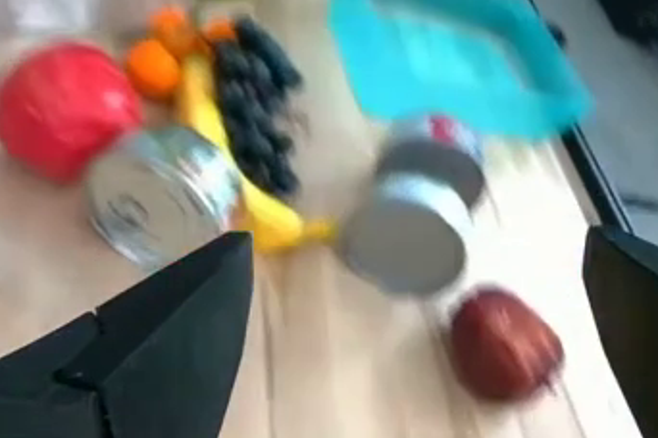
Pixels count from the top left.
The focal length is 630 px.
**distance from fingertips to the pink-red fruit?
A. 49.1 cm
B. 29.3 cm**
B

